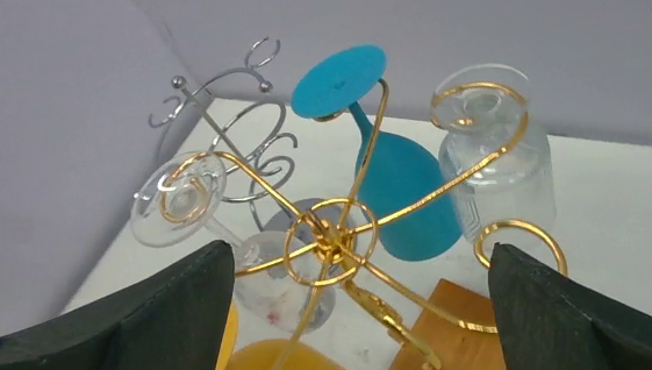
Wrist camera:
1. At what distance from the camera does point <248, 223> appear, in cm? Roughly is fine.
78 cm
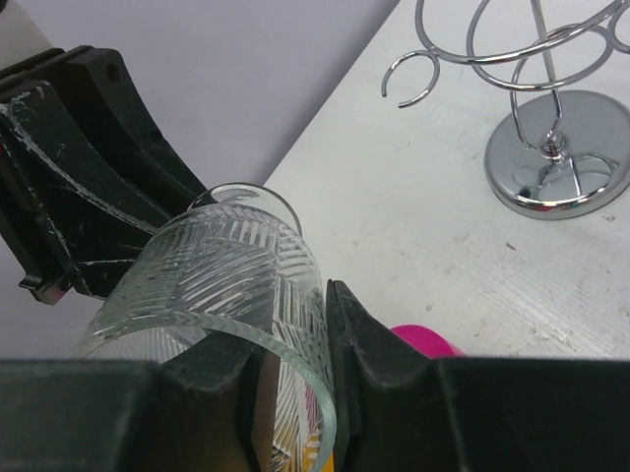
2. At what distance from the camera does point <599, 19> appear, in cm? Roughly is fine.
24 cm
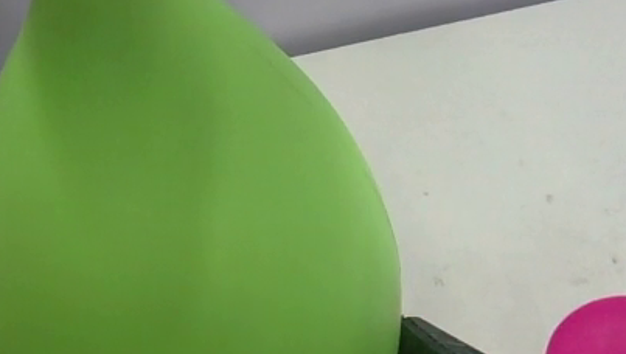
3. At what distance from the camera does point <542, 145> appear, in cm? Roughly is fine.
62 cm
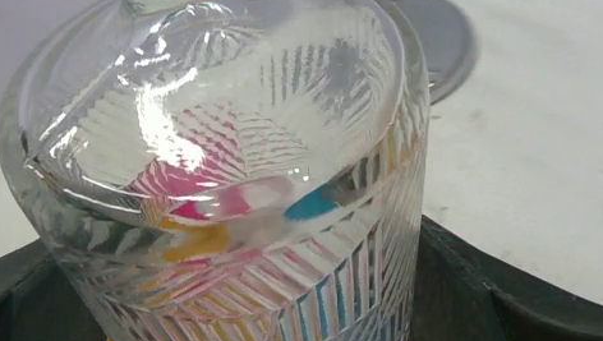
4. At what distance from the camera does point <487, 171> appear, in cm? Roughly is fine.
46 cm
